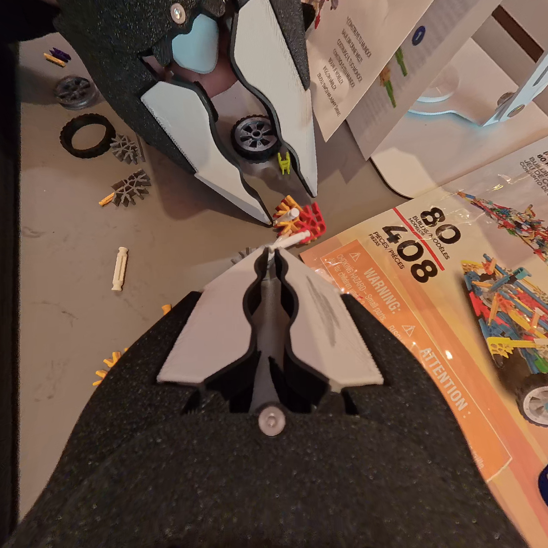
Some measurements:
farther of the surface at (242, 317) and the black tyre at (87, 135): black tyre at (87, 135)
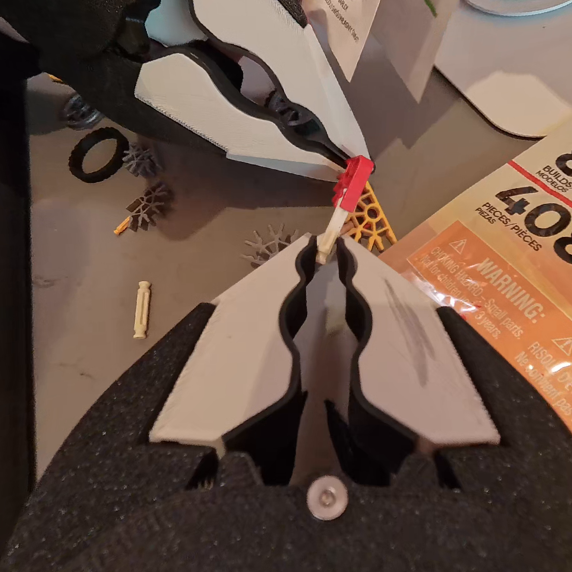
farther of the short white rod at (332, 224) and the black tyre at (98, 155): black tyre
